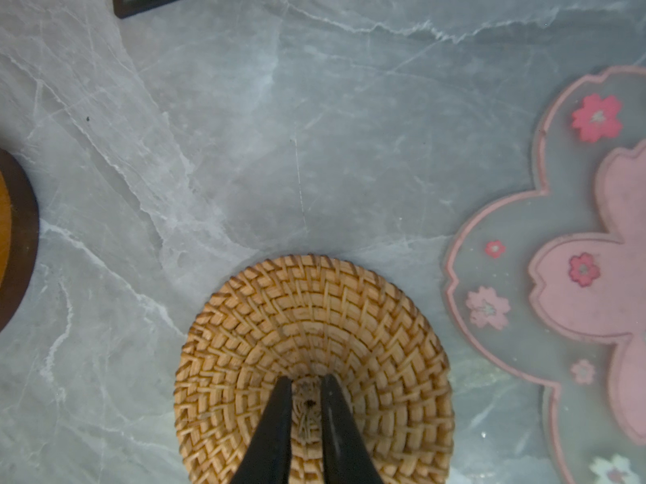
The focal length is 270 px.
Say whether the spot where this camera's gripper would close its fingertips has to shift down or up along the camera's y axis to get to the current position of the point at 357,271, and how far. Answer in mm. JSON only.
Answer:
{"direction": "up", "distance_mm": 37}

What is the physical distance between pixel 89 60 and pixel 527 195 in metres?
0.211

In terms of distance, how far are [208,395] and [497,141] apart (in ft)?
0.491

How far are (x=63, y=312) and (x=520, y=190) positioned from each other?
20.2 cm

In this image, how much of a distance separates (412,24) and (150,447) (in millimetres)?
204

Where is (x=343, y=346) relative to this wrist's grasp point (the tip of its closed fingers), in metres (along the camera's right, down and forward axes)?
(0.015, -0.011, 0.010)

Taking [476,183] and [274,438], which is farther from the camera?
[476,183]

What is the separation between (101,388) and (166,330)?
0.122 feet

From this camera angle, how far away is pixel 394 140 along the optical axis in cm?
11.6

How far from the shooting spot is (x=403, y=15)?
12.0 centimetres

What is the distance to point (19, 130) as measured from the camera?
12.9 cm

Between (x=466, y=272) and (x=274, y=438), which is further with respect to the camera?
(x=466, y=272)

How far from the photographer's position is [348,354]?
105 millimetres

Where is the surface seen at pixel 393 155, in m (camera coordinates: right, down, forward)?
(0.029, -0.034, 0.116)

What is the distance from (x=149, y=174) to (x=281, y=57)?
8.0cm

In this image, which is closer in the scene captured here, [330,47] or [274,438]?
[274,438]

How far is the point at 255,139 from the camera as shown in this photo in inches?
4.73

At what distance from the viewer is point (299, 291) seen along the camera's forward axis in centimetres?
10.7

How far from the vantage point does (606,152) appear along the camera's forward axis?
110mm

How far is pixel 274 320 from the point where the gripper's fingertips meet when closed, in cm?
2.6

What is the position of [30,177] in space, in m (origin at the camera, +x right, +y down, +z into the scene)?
(-0.147, -0.030, 0.126)

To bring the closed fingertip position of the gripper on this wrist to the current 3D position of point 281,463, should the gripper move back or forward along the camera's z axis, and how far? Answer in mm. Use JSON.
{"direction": "back", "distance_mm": 32}

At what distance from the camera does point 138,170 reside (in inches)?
4.82

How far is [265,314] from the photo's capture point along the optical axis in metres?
0.107

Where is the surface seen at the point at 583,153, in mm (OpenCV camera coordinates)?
(99, -32, 110)
